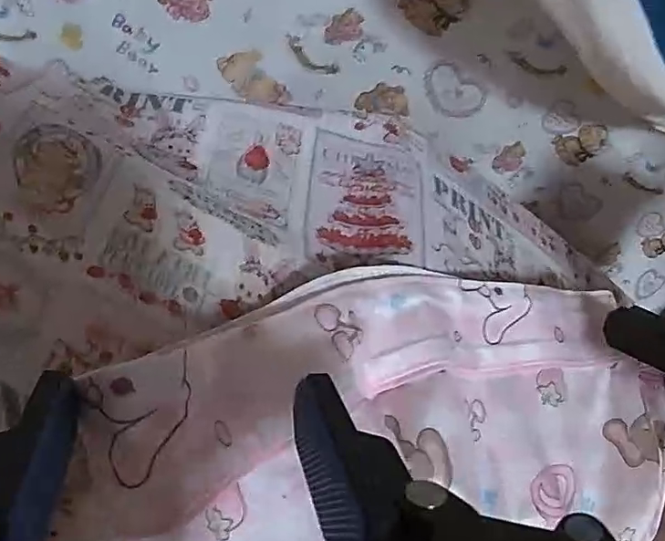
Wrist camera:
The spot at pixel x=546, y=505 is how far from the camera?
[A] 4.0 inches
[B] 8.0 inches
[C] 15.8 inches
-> B
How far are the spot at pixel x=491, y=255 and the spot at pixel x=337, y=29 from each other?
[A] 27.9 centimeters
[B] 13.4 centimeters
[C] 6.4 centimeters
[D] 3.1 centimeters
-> B
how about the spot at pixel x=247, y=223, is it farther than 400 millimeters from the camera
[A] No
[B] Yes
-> A
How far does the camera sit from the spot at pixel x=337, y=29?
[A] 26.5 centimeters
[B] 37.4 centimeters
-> A
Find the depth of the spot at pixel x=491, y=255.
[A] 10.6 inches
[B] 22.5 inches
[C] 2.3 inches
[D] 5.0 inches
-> A
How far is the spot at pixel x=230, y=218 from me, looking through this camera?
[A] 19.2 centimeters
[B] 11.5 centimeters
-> A
